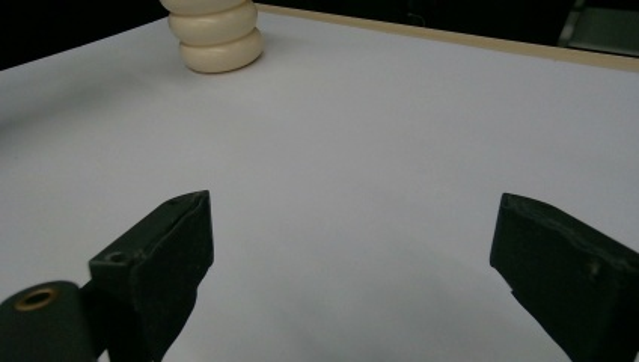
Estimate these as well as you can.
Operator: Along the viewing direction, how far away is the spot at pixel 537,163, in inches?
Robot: 8.9 in.
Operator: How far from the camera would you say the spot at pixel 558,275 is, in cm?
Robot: 7.1 cm.
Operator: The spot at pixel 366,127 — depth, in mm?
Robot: 277 mm.
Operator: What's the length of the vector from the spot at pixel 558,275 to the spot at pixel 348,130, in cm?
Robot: 21.6 cm.
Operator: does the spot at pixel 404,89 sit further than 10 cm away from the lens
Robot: Yep.
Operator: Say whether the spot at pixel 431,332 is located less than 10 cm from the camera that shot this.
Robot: Nope.
